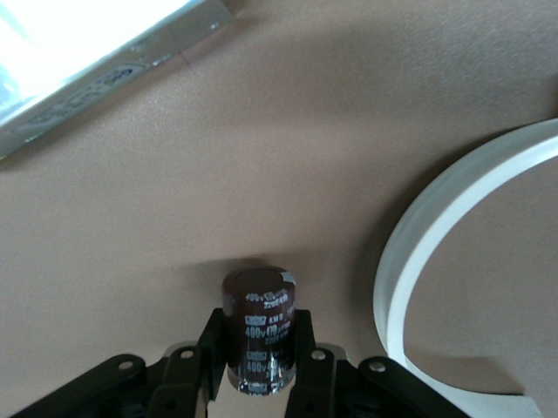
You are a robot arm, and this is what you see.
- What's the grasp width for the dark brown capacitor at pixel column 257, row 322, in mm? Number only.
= 26
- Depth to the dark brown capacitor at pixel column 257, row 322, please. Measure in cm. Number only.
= 12.8
